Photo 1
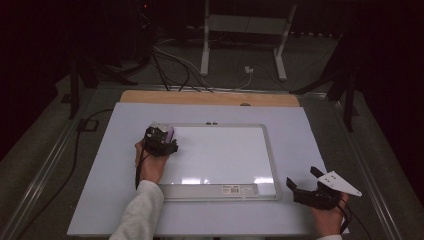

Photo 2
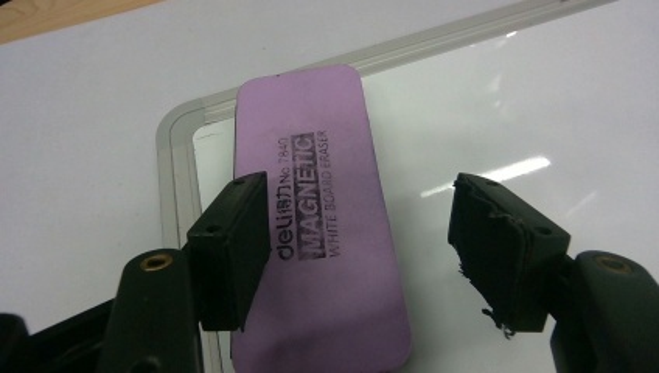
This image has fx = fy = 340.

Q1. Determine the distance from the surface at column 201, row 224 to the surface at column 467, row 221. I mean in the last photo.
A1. 2.6 inches

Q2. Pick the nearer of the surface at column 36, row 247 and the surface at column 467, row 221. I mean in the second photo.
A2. the surface at column 467, row 221

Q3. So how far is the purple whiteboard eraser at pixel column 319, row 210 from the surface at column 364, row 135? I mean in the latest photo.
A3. 1.4 inches

